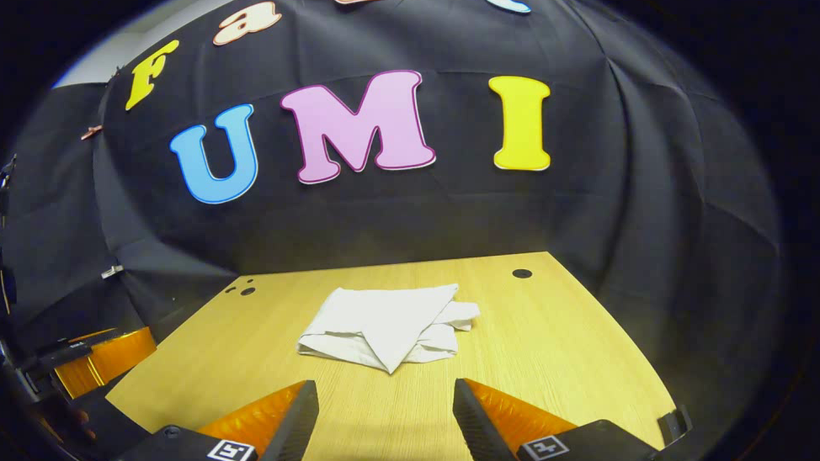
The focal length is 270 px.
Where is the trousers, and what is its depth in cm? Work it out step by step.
Location: (384, 325)
Edges: (302, 333), (471, 327)
Apparent size = √((471 − 302)² + (333 − 327)²) = 169 px
Physical size ≈ 34.1 cm
Depth = focal length × physical size / apparent size = 270 × 34.1 / 169 = 54.5 cm
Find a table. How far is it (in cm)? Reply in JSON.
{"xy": [557, 365], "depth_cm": 35.4}
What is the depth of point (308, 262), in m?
0.857
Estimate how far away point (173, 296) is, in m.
0.886
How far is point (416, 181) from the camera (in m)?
0.666
